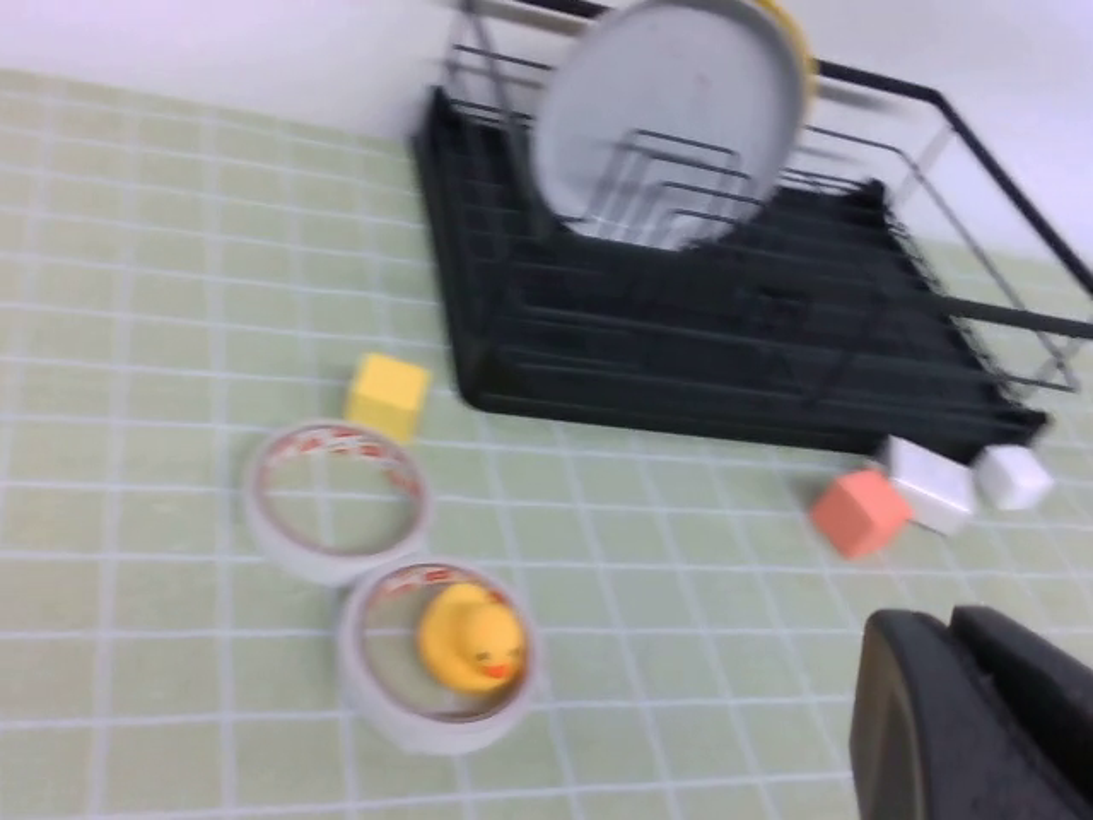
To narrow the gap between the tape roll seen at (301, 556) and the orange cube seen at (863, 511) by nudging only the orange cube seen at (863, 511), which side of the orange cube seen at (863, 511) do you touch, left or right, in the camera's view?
Right.

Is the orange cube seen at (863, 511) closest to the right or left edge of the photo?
Right.

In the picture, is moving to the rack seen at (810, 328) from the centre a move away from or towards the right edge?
Towards.

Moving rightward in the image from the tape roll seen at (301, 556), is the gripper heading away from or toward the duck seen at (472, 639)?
Toward.

